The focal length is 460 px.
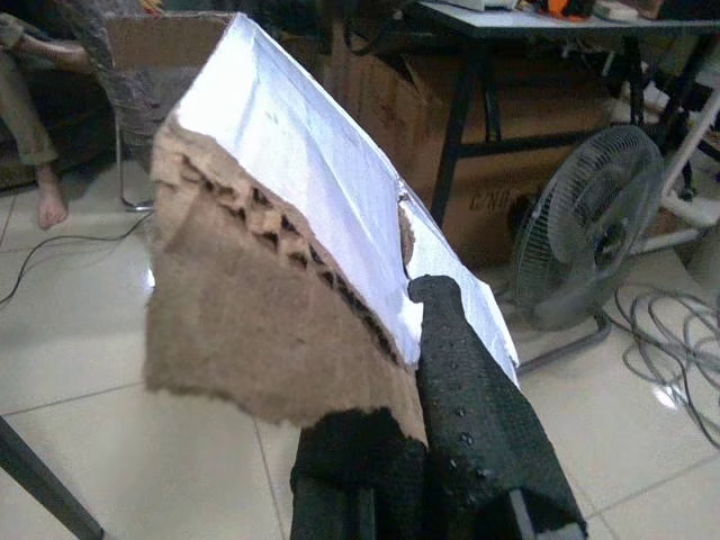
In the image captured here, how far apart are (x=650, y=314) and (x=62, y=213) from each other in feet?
5.406

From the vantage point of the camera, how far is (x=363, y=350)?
78 millimetres

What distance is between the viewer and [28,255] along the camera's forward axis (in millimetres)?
1172

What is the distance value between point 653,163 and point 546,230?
0.325m

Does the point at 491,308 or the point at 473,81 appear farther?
the point at 473,81

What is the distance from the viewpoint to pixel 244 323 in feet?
0.199

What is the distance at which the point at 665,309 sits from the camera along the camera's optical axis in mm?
1264

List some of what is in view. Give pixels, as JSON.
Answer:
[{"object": "torn white-faced cardboard sheet", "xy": [294, 224]}]

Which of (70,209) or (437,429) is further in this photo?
(70,209)

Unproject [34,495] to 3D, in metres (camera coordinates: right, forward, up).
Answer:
(-0.411, 0.570, -0.282)

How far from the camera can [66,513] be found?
63.1cm

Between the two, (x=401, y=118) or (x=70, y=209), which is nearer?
(x=401, y=118)

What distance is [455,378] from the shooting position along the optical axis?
74mm

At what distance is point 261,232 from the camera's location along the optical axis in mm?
70

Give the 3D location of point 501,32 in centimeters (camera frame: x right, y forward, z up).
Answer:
(20.8, 69.6, 36.1)

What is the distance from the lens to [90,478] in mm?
803

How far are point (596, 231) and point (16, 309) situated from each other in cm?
127.6

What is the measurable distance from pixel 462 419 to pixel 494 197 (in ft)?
3.757
